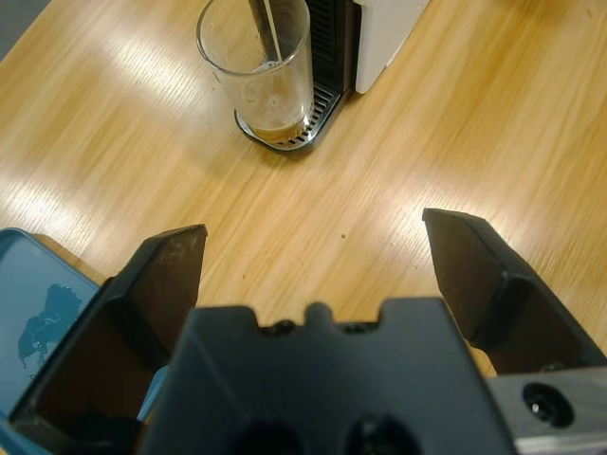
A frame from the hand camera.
Compute the depth of the point at (9, 124) in camera coordinates. [cm]
30.7

between the point at (223, 44) and the point at (577, 146) which is further from camera
point at (577, 146)

What is the true 3D distance from the point at (60, 195) to the point at (140, 63), in cm?
16.6

Distance of the point at (243, 102) relative to the point at (9, 124), in cm?
31.7

Which is the far one, the point at (243, 102) or the point at (140, 63)?
point at (140, 63)

Tell me how far into the scene the point at (60, 195) sits, measured from the camera. [cm]
28.7

